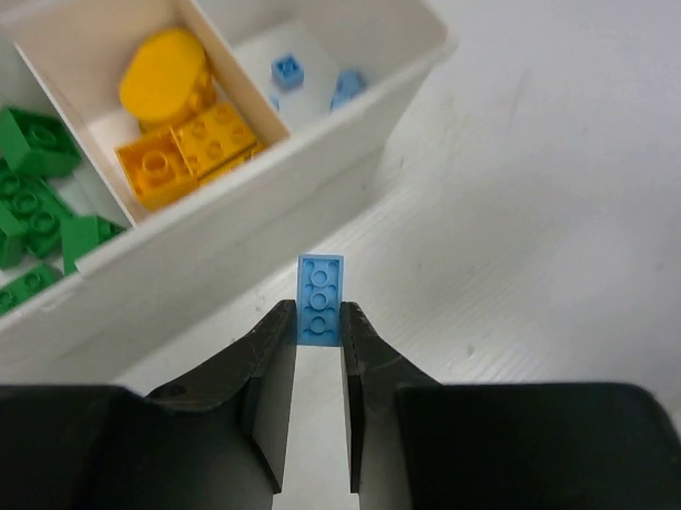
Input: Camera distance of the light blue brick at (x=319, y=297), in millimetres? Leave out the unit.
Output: 148
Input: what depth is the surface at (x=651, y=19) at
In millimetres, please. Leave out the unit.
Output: 348
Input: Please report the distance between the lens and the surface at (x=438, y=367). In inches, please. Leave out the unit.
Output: 10.3
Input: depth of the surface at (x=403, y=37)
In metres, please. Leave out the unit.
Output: 0.235
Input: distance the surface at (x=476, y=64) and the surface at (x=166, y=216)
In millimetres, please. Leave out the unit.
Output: 257
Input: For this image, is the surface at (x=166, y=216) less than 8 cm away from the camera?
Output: no
